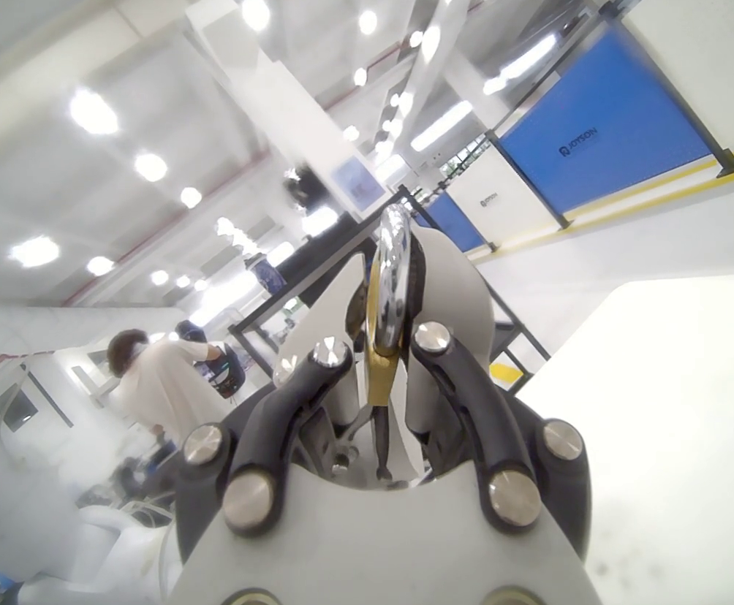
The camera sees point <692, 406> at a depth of 348 millimetres.
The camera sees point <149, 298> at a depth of 6552 millimetres.
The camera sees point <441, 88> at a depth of 5944 millimetres.
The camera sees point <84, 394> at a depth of 5008 millimetres.
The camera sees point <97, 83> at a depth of 2996 millimetres.
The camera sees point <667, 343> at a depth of 432 millimetres.
